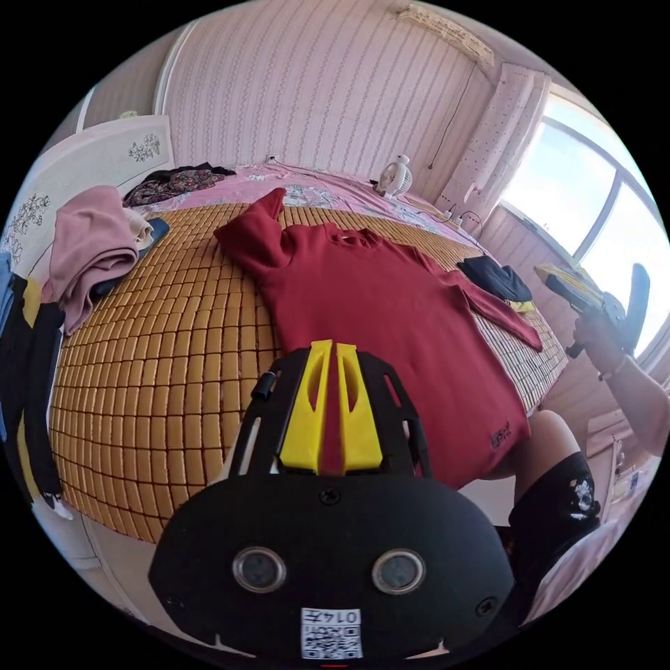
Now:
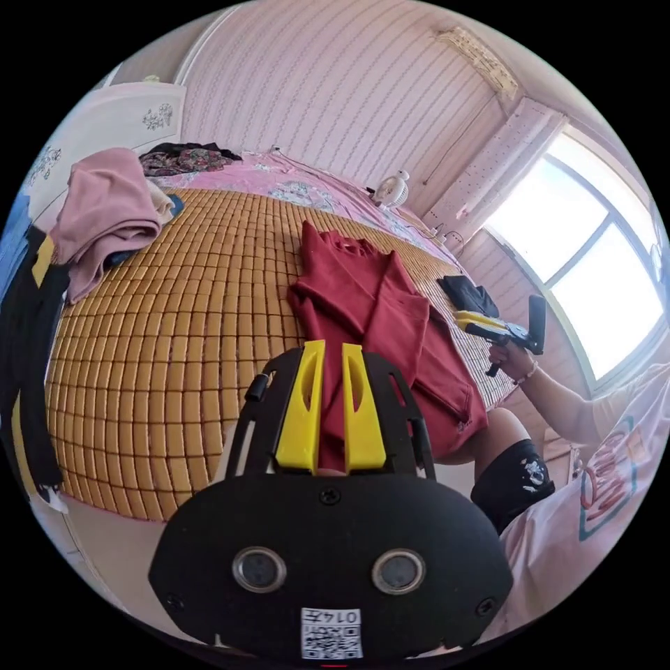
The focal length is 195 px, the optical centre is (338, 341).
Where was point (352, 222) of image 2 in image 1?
[352, 214]
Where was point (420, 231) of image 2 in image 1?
[433, 216]
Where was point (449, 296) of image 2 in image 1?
[472, 280]
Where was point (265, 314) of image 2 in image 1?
[239, 326]
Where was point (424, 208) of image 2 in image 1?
[435, 193]
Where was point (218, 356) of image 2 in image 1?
[186, 380]
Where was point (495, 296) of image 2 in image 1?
[524, 275]
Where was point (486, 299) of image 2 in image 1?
[515, 280]
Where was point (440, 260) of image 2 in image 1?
[458, 243]
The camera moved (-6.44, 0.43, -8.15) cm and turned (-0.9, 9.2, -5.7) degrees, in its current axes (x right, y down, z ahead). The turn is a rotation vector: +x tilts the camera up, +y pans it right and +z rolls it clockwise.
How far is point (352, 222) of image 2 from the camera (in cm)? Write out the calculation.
In image 1: (352, 214)
Lens distortion: too large to triangulate
Estimated depth ≈ 79.3 cm
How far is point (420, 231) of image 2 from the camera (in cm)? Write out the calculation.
In image 1: (433, 216)
Lens distortion: too large to triangulate
Estimated depth ≈ 136.6 cm
